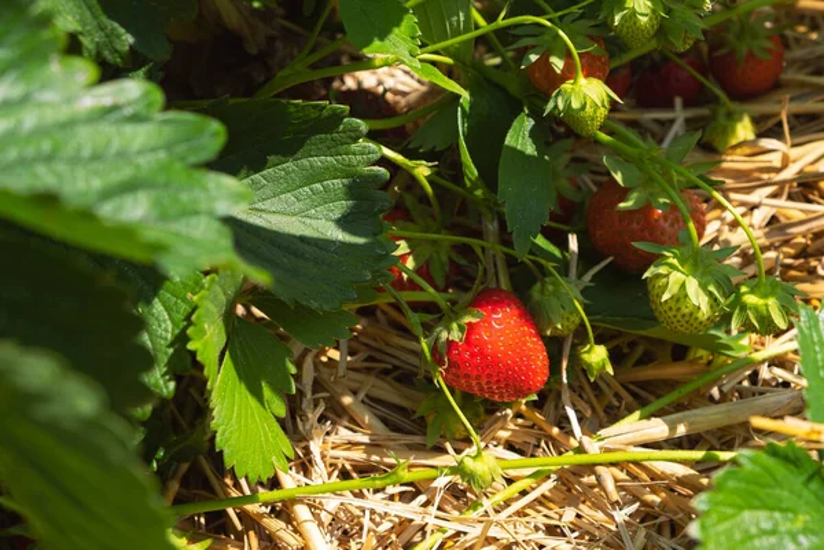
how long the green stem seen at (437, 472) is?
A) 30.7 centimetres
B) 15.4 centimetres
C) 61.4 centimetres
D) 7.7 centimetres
B

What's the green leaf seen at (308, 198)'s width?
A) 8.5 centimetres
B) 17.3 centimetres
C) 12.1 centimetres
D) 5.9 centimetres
D

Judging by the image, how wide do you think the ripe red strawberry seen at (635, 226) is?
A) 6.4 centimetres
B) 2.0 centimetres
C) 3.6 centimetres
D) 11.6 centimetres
C

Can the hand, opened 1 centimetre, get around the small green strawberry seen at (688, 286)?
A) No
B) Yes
A

